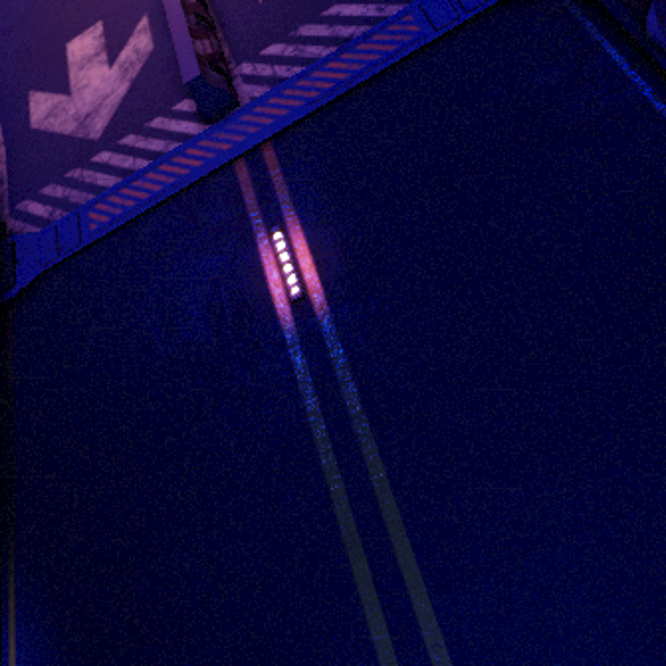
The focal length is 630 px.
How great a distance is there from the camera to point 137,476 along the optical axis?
318 inches

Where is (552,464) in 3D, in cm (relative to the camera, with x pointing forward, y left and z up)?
(612, -205, -119)

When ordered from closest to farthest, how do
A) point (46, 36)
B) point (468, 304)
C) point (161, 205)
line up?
point (468, 304), point (161, 205), point (46, 36)

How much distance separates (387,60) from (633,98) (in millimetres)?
3332

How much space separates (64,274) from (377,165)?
5.35m

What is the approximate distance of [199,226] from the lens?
9129 mm

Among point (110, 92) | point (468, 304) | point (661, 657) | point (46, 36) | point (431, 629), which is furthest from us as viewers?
point (46, 36)

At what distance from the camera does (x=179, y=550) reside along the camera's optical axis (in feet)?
24.5

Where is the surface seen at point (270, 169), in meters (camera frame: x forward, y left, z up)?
(8.94, 0.90, 2.40)

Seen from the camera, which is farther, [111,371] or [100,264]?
[100,264]

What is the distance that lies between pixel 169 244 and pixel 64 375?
2.40 m

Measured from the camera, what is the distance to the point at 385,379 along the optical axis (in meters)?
7.11

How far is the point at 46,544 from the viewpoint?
8.31 m

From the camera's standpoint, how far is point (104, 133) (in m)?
10.9

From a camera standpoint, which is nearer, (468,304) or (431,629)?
(431,629)

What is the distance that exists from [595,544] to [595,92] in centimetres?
493

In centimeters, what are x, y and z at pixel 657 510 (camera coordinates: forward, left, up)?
(566, -279, -148)

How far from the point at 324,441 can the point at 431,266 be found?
2.32 meters

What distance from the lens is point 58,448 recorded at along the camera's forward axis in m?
8.78

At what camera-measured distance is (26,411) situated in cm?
929

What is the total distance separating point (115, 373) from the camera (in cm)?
882

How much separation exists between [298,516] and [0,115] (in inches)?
422

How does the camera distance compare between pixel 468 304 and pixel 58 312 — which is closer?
pixel 468 304
